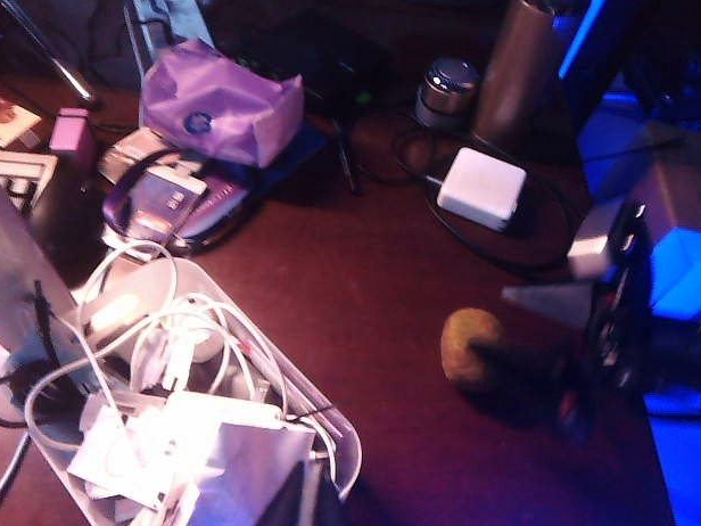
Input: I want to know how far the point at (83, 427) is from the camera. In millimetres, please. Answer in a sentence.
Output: The estimated depth of the point at (83, 427) from the camera is 347 mm.
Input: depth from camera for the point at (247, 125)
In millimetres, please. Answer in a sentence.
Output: From the viewpoint of this photo, the point at (247, 125) is 502 mm away.
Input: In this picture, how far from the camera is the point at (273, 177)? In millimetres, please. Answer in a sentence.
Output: In this image, the depth of the point at (273, 177) is roughly 569 mm.
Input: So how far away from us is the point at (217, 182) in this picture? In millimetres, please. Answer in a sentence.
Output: In this image, the depth of the point at (217, 182) is roughly 551 mm.
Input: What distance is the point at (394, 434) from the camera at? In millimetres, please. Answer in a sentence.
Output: In camera coordinates, the point at (394, 434) has a depth of 432 mm.
